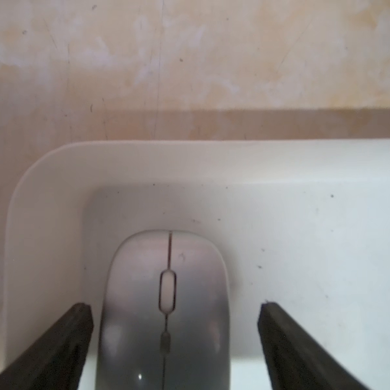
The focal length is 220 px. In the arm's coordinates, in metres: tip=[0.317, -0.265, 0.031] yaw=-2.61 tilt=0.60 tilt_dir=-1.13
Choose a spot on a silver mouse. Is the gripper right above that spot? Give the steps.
Silver mouse: at (162, 257)
Going straight down, the gripper lands at: (172, 316)
Offset right in the picture ≈ -0.005 m
Offset up in the picture ≈ 0.024 m
Picture right, in the arm's axes = (cos(yaw), sin(yaw)) = (cos(-2.61), sin(-2.61)) = (-0.862, -0.507)
Picture up, in the arm's axes = (-sin(yaw), cos(yaw)) = (0.507, -0.862)
Move = offset right × picture right + offset up × picture up = -0.005 × (-0.862, -0.507) + 0.024 × (0.507, -0.862) = (0.016, -0.018) m
Target = tip + move = (0.317, -0.265) + (0.016, -0.018) = (0.333, -0.283) m
Distance to move = √(0.016² + (-0.018)²) = 0.024 m
Lined up (within 0.02 m)? 0.024 ≥ 0.02, so no
